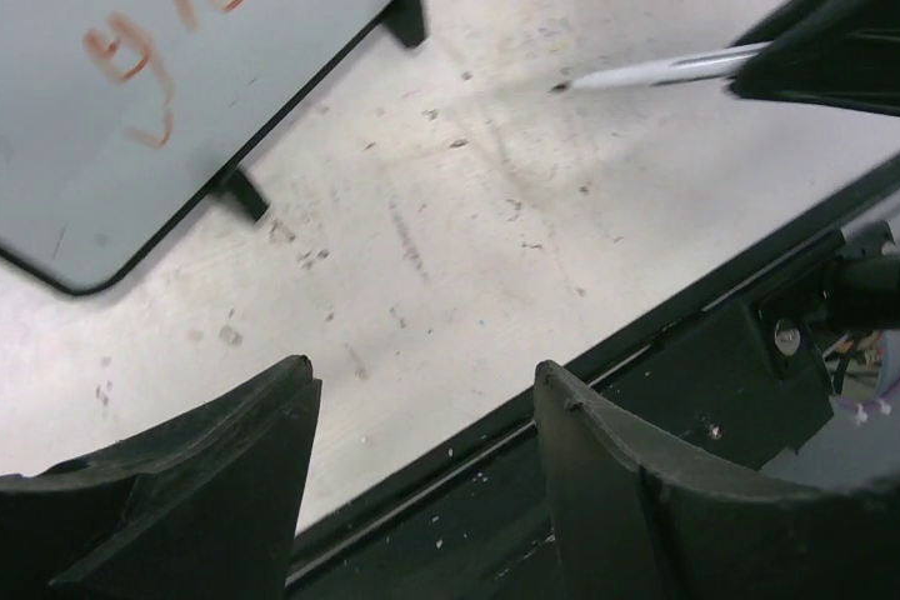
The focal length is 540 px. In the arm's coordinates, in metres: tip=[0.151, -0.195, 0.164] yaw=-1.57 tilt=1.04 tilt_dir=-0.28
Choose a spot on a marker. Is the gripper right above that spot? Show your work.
Marker: pixel (710, 65)
Going straight down, the gripper lands at: (312, 362)
Offset right in the picture ≈ 0.117 m
Offset up in the picture ≈ 0.115 m
Picture right, in the arm's axes = (cos(yaw), sin(yaw)) = (cos(-1.57), sin(-1.57)) = (0.001, -1.000)
Picture up, in the arm's axes = (-sin(yaw), cos(yaw)) = (1.000, 0.001)
Move = offset right · picture right + offset up · picture up = 0.117 · (0.001, -1.000) + 0.115 · (1.000, 0.001) = (0.115, -0.117) m
New position = tip + move = (0.151, -0.195) + (0.115, -0.117) = (0.266, -0.312) m
Distance to move = √(0.115² + (-0.117)²) = 0.164 m
Lined up (within 0.02 m)? 0.164 ≥ 0.02, so no
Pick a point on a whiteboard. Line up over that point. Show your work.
Whiteboard: pixel (91, 100)
Going straight down, the gripper lands at: (312, 362)
Offset right in the picture ≈ -0.094 m
Offset up in the picture ≈ 0.089 m
Picture right, in the arm's axes = (cos(yaw), sin(yaw)) = (cos(-1.57), sin(-1.57)) = (0.001, -1.000)
Picture up, in the arm's axes = (-sin(yaw), cos(yaw)) = (1.000, 0.001)
Move = offset right · picture right + offset up · picture up = -0.094 · (0.001, -1.000) + 0.089 · (1.000, 0.001) = (0.089, 0.094) m
New position = tip + move = (0.151, -0.195) + (0.089, 0.094) = (0.240, -0.101) m
Distance to move = √(0.089² + 0.094²) = 0.129 m
Lined up to begin with (within 0.02 m)? 0.129 ≥ 0.02, so no
